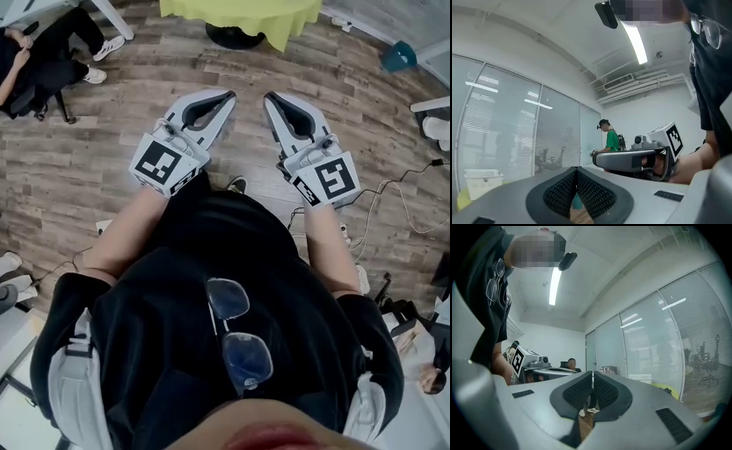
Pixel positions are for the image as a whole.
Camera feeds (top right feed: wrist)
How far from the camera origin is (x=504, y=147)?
0.744m

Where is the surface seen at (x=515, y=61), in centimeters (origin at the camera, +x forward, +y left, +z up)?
(111.9, 130.4, 96.7)

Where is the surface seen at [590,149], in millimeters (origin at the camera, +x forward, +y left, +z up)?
(2173, 19, -964)

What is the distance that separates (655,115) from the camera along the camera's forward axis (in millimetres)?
2438

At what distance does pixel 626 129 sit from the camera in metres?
2.716

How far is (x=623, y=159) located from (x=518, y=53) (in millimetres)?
2141

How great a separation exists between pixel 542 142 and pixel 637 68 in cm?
319.3

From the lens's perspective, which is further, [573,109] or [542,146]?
[573,109]

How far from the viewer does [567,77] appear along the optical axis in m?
2.164

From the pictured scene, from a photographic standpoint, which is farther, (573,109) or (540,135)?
(573,109)

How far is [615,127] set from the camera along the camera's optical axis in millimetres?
2896

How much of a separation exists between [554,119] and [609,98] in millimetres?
2052

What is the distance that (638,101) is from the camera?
2.838m

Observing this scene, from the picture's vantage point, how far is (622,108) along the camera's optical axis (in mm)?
3015

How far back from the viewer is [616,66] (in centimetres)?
258.2

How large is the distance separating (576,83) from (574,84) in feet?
0.399

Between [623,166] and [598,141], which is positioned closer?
[623,166]
